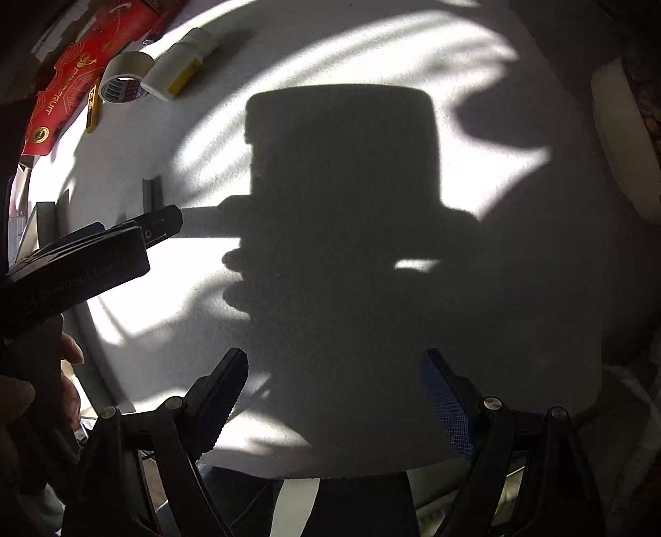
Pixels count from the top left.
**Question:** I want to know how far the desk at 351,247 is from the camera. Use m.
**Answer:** 0.150

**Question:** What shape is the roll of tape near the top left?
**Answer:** A round ring

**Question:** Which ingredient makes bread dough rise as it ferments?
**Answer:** Yeast

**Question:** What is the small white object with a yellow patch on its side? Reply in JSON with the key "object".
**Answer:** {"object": "bottle"}

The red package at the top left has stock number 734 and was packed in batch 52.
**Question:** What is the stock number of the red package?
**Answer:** 734

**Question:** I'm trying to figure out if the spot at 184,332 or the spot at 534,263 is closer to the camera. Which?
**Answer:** spot at 534,263

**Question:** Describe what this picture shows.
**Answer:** A pale tabletop in patchy sunlight with a large dark shadow across it, seen from above two black gripper fingers, with a red package, a roll of tape and a small white bottle at the top left.

